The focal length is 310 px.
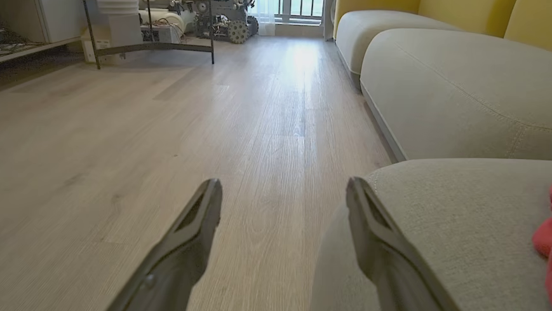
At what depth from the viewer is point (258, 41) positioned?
3.07 m

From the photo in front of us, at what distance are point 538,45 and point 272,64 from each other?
152.5cm

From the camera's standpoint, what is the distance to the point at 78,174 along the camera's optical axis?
0.94 metres

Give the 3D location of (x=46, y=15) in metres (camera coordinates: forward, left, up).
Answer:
(1.740, 1.315, 0.798)

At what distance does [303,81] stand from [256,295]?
1.46 metres

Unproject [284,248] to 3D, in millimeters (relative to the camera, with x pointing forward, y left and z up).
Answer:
(704, -18, -203)

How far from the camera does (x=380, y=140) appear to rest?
3.869 ft

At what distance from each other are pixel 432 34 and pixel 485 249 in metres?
1.18

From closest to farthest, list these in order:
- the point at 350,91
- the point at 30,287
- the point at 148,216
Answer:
the point at 30,287
the point at 148,216
the point at 350,91

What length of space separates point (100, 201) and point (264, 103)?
0.88 metres

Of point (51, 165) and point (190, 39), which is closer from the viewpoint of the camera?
point (51, 165)

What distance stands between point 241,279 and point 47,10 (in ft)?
6.50

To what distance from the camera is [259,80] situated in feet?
6.12

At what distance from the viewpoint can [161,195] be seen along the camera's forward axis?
859mm

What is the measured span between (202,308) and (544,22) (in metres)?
1.48

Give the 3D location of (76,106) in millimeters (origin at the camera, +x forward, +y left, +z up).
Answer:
(1425, 909, 223)

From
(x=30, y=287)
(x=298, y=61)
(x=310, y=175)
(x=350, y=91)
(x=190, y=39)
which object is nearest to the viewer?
(x=30, y=287)

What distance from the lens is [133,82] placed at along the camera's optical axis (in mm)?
1772

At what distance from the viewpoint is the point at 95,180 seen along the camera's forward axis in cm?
91.2

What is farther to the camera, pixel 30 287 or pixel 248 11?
pixel 248 11

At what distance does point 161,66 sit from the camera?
211.0 centimetres

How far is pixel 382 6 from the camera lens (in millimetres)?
2481

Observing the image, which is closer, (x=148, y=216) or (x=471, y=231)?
(x=471, y=231)
